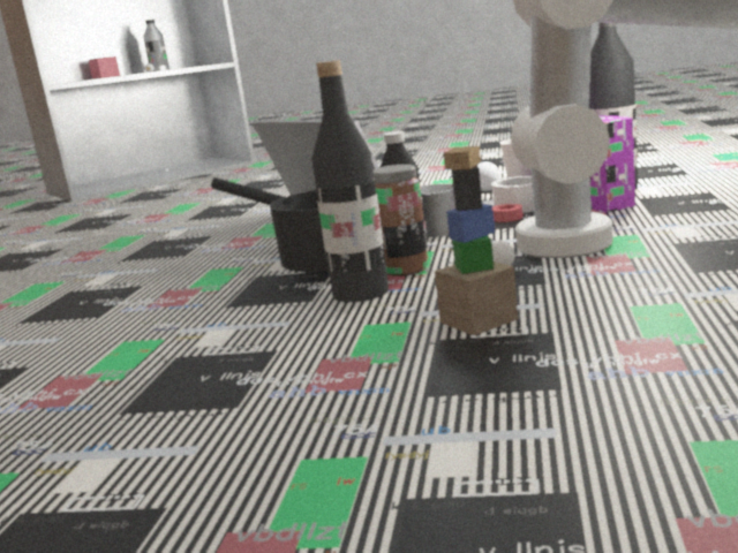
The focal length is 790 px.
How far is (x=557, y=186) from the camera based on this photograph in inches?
42.70

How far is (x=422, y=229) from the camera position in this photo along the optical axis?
1099 mm

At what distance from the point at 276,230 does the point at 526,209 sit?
0.452 meters

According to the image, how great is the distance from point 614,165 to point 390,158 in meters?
0.385

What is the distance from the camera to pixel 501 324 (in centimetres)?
87.1

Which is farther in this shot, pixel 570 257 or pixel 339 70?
pixel 570 257

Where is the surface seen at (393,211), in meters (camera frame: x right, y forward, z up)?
(0.034, 1.073, 0.089)

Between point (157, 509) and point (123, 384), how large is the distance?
28.0 cm

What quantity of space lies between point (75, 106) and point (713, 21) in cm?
190.1

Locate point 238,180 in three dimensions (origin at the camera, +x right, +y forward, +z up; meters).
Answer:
(-0.356, 2.178, 0.263)

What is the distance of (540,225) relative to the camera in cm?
112.3

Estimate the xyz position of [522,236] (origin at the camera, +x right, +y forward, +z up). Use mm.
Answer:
(220, 1118, 57)

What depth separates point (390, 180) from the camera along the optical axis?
1063 millimetres

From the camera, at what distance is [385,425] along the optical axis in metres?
0.684

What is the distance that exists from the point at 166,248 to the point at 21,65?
107.4 centimetres

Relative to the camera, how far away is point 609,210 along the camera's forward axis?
1298mm

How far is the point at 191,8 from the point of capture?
8.224ft

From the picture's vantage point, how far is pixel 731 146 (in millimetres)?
1731

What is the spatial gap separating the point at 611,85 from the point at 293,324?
76.6cm
